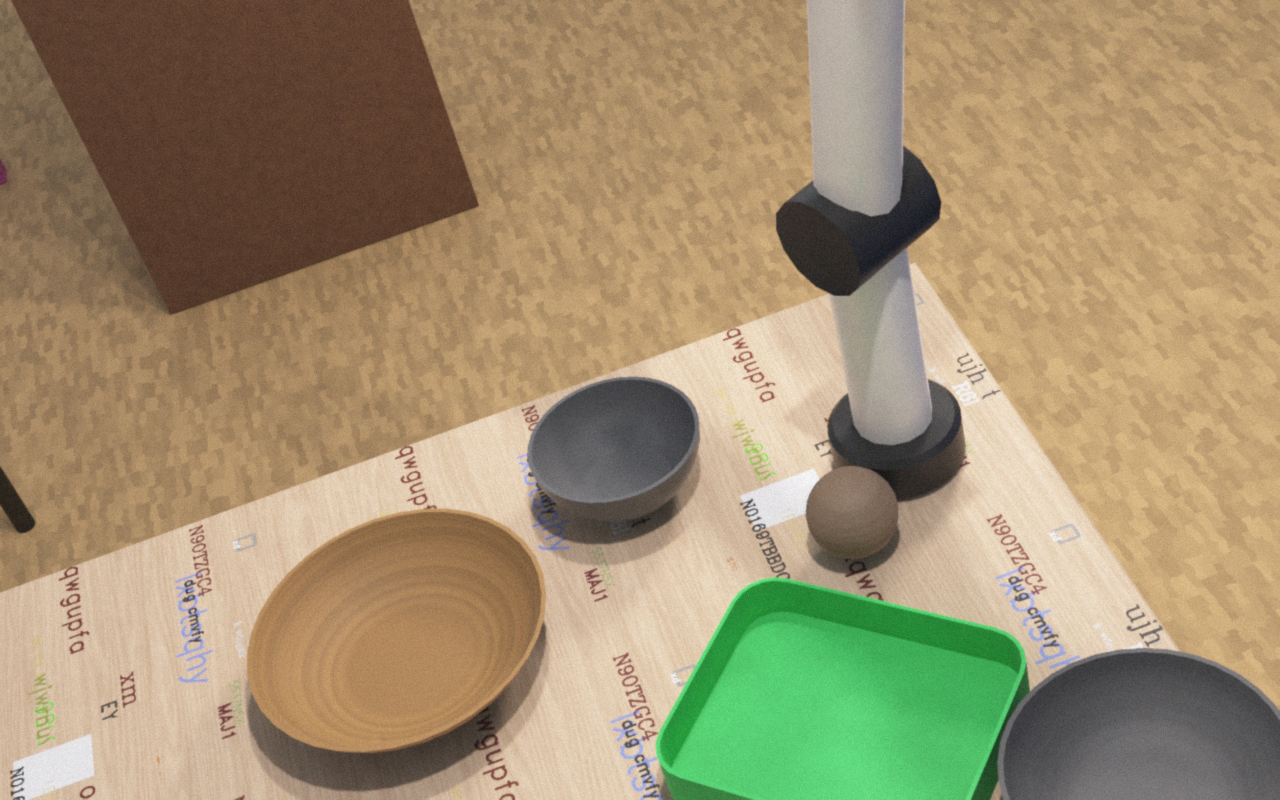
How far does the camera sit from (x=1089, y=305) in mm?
2482

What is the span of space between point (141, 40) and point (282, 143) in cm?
25.9

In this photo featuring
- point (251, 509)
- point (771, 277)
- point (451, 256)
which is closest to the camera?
point (251, 509)

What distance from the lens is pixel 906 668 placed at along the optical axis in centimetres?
110.1

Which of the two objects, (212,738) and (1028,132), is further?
(1028,132)

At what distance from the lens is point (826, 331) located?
1332 millimetres

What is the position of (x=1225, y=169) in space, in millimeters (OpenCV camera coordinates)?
(810, -319, 2620)

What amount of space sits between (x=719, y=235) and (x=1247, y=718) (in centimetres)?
180.8

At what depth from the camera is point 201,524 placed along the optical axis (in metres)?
1.33

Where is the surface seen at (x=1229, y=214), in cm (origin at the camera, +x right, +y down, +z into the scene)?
(79.4, -25.0, 255.1)

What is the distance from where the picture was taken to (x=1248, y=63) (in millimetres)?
2781

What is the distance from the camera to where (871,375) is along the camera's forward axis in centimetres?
115.1

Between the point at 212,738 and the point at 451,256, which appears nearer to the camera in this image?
the point at 212,738

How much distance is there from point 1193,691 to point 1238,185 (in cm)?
170.7

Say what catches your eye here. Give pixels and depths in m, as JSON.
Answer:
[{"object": "tray", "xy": [841, 702], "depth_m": 1.094}, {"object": "bowl", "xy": [396, 631], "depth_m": 1.207}]

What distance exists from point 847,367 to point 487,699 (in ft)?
0.97

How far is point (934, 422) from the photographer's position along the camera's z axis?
1.20 m

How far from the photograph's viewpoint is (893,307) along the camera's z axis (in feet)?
3.66
